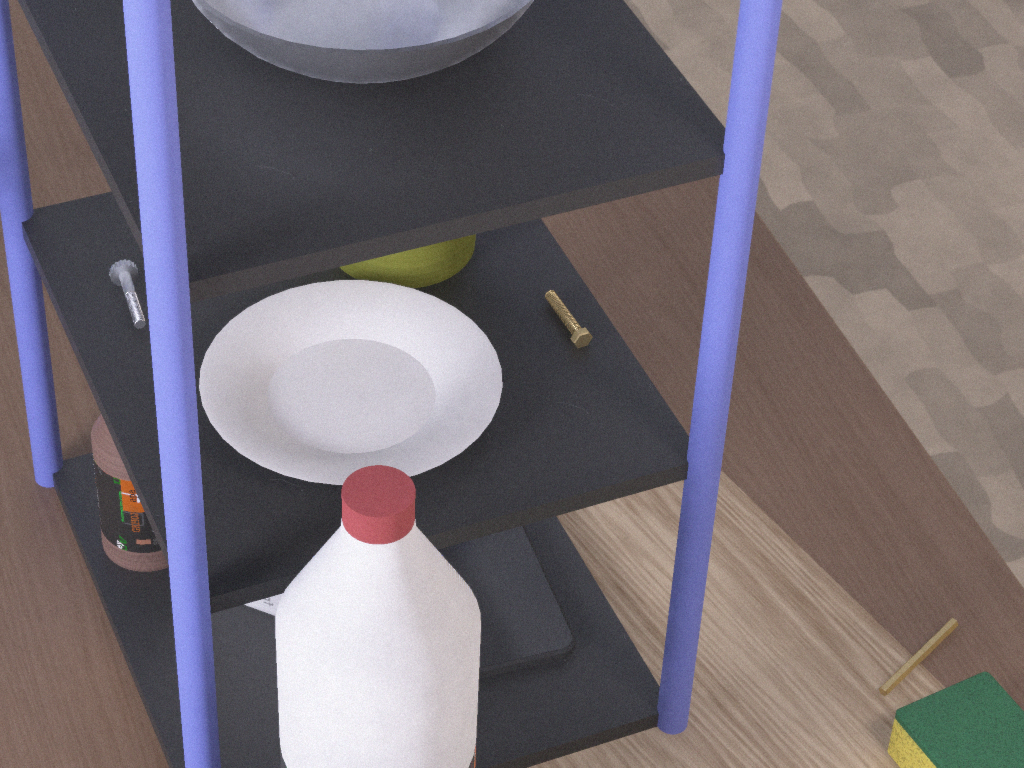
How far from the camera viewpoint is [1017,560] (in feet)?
7.706

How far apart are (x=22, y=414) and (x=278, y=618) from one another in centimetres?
47.4

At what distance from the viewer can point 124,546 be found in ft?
4.523

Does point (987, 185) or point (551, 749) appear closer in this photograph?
point (551, 749)

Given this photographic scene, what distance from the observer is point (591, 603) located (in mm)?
1385

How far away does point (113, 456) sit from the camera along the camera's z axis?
1335 mm

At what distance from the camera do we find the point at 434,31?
3.703 ft

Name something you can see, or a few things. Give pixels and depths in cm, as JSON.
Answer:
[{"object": "bolt", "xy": [125, 279], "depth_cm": 127.1}]

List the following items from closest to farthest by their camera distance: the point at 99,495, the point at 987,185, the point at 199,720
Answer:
the point at 199,720, the point at 99,495, the point at 987,185

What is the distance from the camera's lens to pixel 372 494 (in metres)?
1.019

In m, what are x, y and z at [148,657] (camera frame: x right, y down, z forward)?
(-0.195, 0.147, 1.344)

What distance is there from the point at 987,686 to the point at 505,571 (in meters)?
0.269

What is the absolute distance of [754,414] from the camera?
1518 millimetres

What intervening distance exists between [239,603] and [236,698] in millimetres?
200

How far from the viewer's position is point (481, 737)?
1312mm

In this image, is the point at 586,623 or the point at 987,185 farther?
the point at 987,185

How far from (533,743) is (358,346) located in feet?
0.763

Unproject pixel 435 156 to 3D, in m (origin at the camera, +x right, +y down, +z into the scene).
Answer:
(-0.033, -0.097, 1.068)
